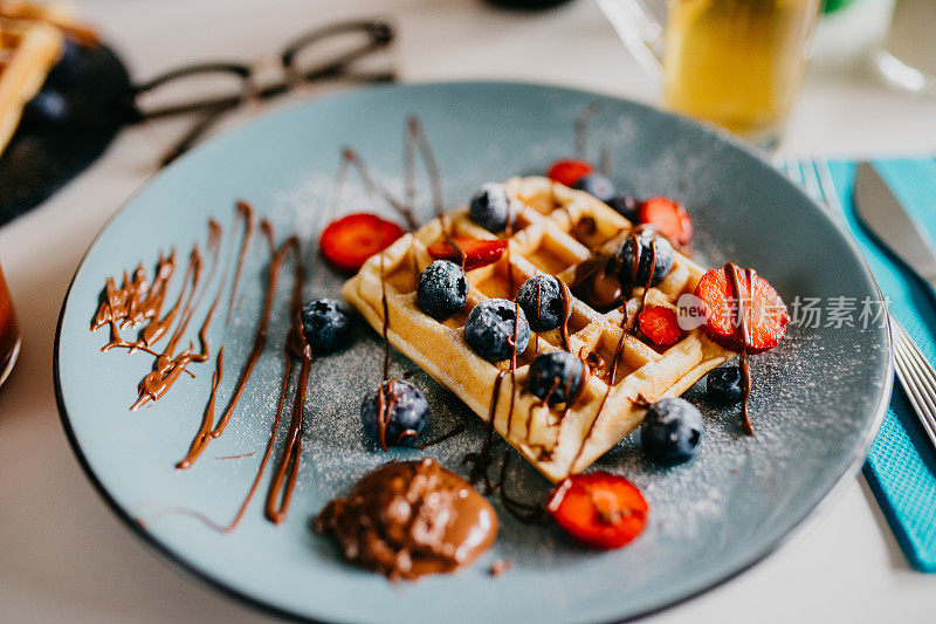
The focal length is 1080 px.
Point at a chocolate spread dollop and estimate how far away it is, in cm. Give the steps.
Location: (411, 521)
Endpoints: (315, 521), (495, 521)
Apparent size = 495 − 315 = 180 px
True size ≈ 4.7 cm
Distance from the camera = focal length × true size / apparent size = 1080 × 4.7 / 180 = 28.2 cm
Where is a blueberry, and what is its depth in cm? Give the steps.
Location: (397, 412)
Endpoints: (364, 425), (425, 398)
Apparent size = √((425 − 364)² + (425 − 398)²) = 67 px
True size ≈ 1.9 cm
Distance from the camera = focal length × true size / apparent size = 1080 × 1.9 / 67 = 30.6 cm
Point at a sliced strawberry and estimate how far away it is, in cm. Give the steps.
Location: (599, 509)
Endpoints: (550, 498), (646, 520)
Apparent size = √((646 − 550)² + (520 − 498)²) = 98 px
True size ≈ 2.6 cm
Distance from the camera = focal length × true size / apparent size = 1080 × 2.6 / 98 = 28.7 cm
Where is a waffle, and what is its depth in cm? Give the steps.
Location: (592, 331)
Endpoints: (378, 254), (683, 391)
Apparent size = √((683 − 378)² + (391 − 254)²) = 334 px
True size ≈ 10.4 cm
Distance from the camera = focal length × true size / apparent size = 1080 × 10.4 / 334 = 33.6 cm
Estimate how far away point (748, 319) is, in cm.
32.8
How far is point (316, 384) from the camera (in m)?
0.34
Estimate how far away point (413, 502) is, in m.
0.28
